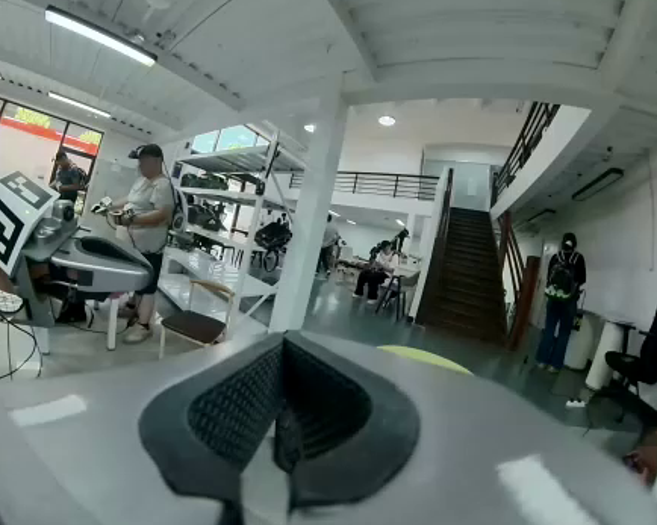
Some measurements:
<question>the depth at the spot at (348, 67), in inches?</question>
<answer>approx. 68.0 inches</answer>
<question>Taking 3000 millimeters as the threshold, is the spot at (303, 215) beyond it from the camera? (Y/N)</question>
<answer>N</answer>
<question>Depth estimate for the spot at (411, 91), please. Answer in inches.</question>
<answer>approx. 64.1 inches</answer>
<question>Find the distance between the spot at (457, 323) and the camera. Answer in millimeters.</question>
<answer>approx. 3412 millimeters</answer>
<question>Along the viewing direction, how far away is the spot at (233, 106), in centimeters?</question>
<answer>approx. 244.3 centimeters</answer>
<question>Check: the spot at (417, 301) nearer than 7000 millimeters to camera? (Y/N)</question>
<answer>Y</answer>
